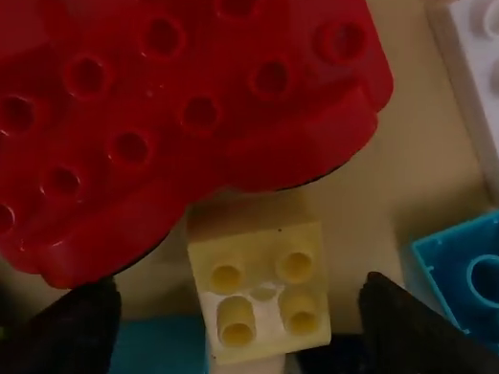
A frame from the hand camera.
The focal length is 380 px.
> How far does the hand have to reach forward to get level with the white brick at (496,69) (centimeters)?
about 2.5 cm
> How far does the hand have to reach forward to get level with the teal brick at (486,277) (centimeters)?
about 0.8 cm
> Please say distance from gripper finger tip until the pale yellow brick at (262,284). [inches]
about 0.3 in
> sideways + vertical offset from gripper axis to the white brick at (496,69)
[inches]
right: 2.6 in, then up: 2.0 in
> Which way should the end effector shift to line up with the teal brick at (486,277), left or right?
right
